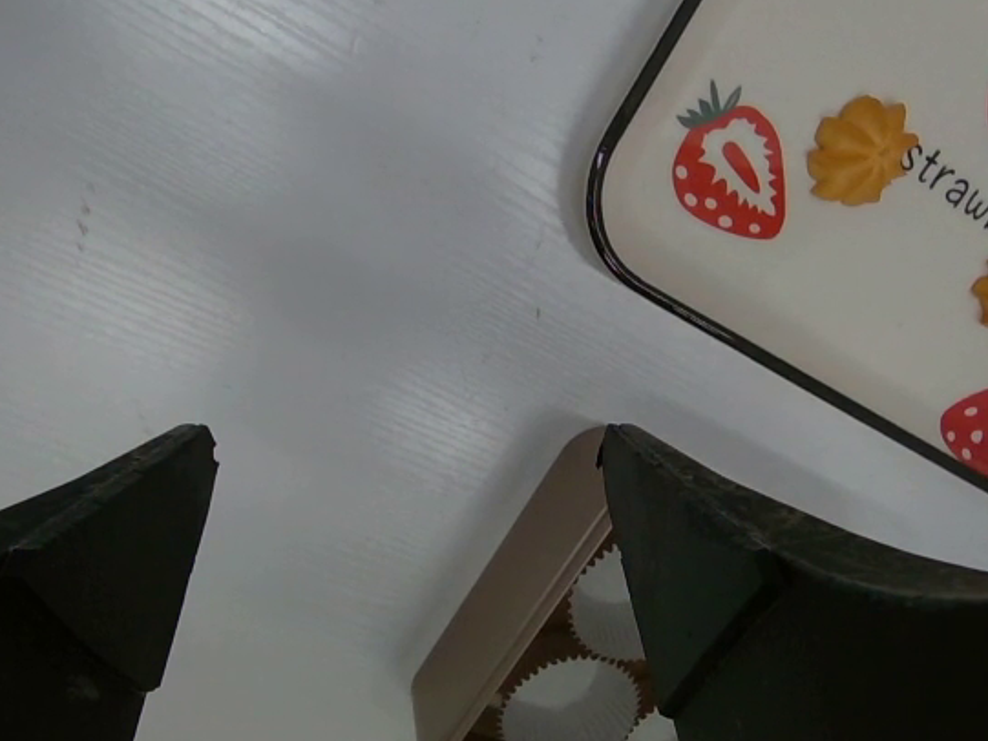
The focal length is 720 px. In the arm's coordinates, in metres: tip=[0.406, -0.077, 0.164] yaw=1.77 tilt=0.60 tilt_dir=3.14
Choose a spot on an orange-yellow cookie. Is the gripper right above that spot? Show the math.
Orange-yellow cookie: pixel (864, 141)
Going straight down, the gripper lands at: (369, 294)
Error right in the image ~ 0.201 m
Error up in the image ~ 0.059 m
Image right, in the arm's axes = (cos(yaw), sin(yaw)) = (cos(1.77), sin(1.77)) = (-0.198, 0.980)
Image up, in the arm's axes = (-sin(yaw), cos(yaw)) = (-0.980, -0.198)
Move = error right * image right + error up * image up = 0.201 * (-0.198, 0.980) + 0.059 * (-0.980, -0.198) = (-0.098, 0.185) m
Target = tip + move = (0.406, -0.077) + (-0.098, 0.185) = (0.308, 0.108) m
Distance to move = sqrt((-0.098)**2 + 0.185**2) = 0.209 m
Lined up (within 0.02 m)? 0.209 >= 0.02, so no
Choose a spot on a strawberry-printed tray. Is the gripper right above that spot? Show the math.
Strawberry-printed tray: pixel (800, 187)
Going straight down, the gripper lands at: (369, 294)
Error right in the image ~ 0.179 m
Error up in the image ~ 0.041 m
Image right, in the arm's axes = (cos(yaw), sin(yaw)) = (cos(1.77), sin(1.77)) = (-0.198, 0.980)
Image up, in the arm's axes = (-sin(yaw), cos(yaw)) = (-0.980, -0.198)
Move = error right * image right + error up * image up = 0.179 * (-0.198, 0.980) + 0.041 * (-0.980, -0.198) = (-0.076, 0.167) m
Target = tip + move = (0.406, -0.077) + (-0.076, 0.167) = (0.330, 0.090) m
Distance to move = sqrt((-0.076)**2 + 0.167**2) = 0.183 m
Lined up (within 0.02 m)? 0.183 >= 0.02, so no
